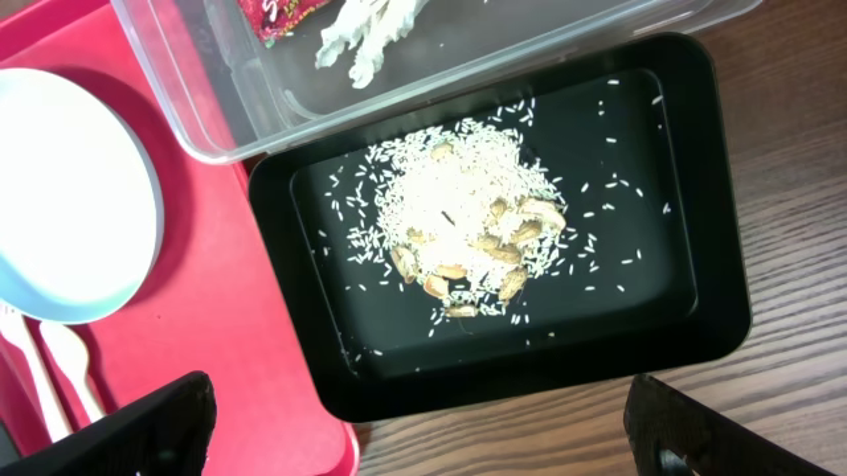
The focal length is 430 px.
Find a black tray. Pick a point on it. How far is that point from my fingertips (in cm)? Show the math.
Where the fingertips would meet: at (418, 394), depth ≈ 9.5 cm
Black tray: at (606, 332), depth ≈ 28.9 cm
Forward = object depth − fingertip depth = 28.9 − 9.5 = 19.4 cm
Right of the fingertips ≈ 12.7 cm
Down from the fingertips ≈ 3.0 cm
Straight-line distance = √(forward² + right² + down²) = √(19.4² + 12.7² + 3.0²) = 23.4 cm
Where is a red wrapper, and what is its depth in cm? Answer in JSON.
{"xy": [269, 21], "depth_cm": 26.3}
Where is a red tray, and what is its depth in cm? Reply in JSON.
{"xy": [204, 321], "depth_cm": 33.1}
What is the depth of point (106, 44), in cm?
29.6
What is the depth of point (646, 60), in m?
0.246
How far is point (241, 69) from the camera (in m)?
0.281
